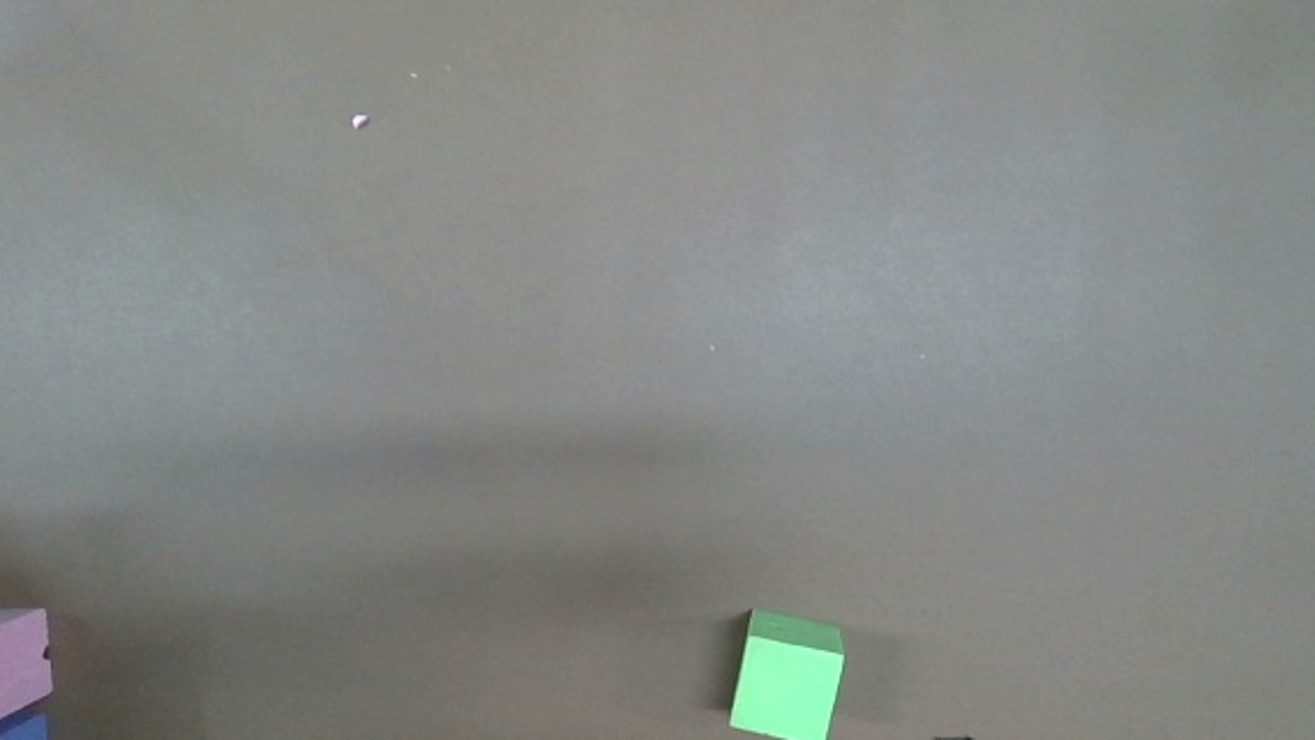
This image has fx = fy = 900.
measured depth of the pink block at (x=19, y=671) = 0.58m
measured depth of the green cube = 0.54m
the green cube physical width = 0.06m
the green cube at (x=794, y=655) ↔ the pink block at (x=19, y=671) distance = 0.51m
